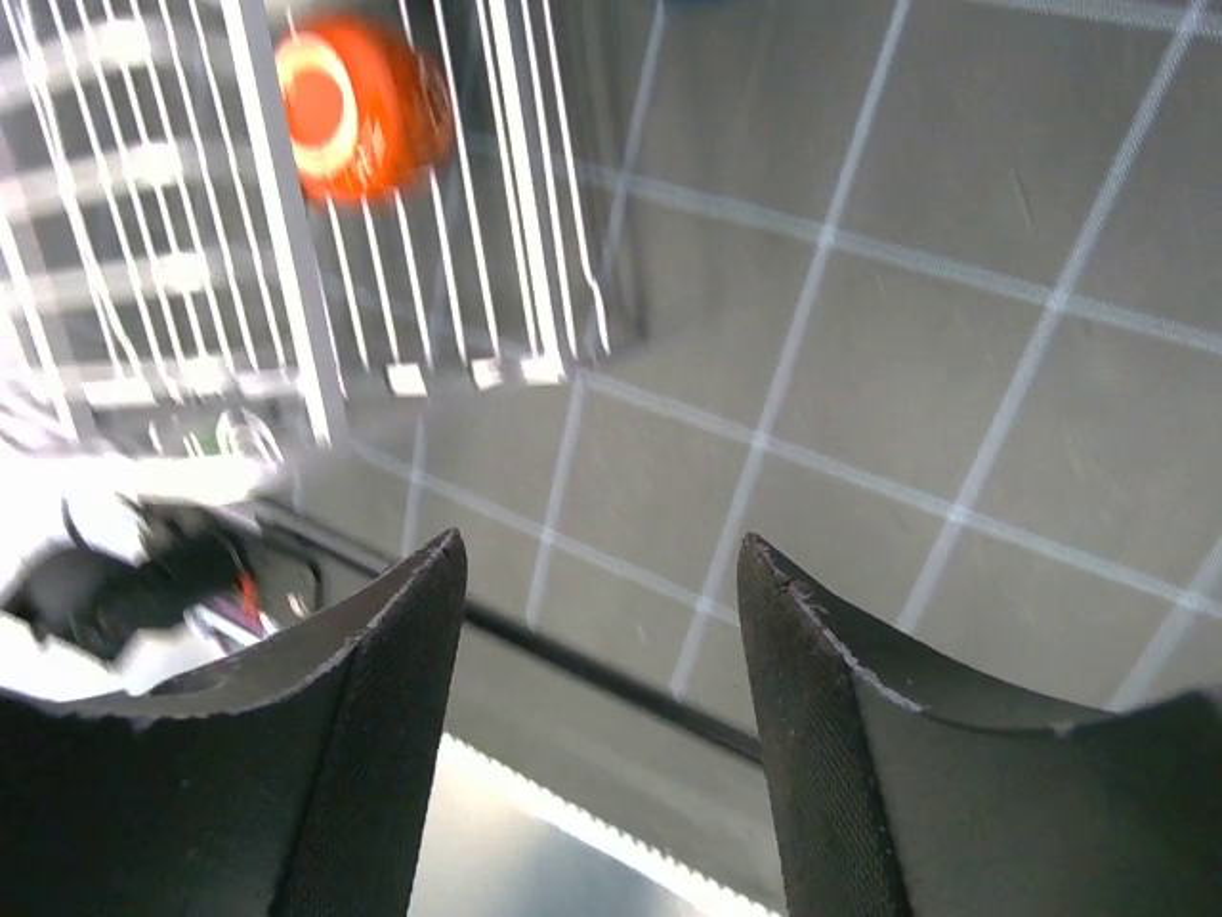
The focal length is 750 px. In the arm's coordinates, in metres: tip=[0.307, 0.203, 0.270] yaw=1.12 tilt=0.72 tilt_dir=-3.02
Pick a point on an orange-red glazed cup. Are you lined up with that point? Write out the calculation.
Orange-red glazed cup: pixel (367, 100)
Where the gripper would land if lowered straight down: (829, 366)
Gap right in the picture ≈ -0.192 m
Gap up in the picture ≈ 0.117 m
Picture right, in the arm's axes = (cos(yaw), sin(yaw)) = (cos(1.12), sin(1.12)) = (0.436, 0.900)
Picture up, in the arm's axes = (-sin(yaw), cos(yaw)) = (-0.900, 0.436)
Move = gap right × picture right + gap up × picture up = -0.192 × (0.436, 0.900) + 0.117 × (-0.900, 0.436) = (-0.189, -0.122) m
New position = tip + move = (0.307, 0.203) + (-0.189, -0.122) = (0.118, 0.081) m
Length of the move = √((-0.189)² + (-0.122)²) = 0.225 m
Lined up (within 0.02 m)? 0.225 ≥ 0.02, so no
